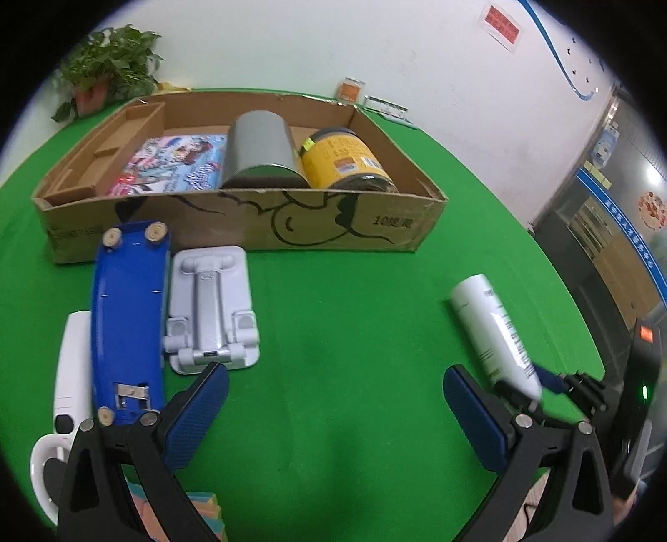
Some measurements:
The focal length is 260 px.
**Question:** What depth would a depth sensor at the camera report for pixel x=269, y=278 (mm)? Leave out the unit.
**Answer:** 206

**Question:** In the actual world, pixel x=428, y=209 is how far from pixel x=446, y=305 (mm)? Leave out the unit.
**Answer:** 99

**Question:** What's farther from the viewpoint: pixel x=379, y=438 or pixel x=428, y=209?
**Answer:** pixel x=428, y=209

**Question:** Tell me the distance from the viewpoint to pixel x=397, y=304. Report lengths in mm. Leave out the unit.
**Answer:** 230

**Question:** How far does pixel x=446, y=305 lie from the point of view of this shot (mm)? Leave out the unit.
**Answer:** 249

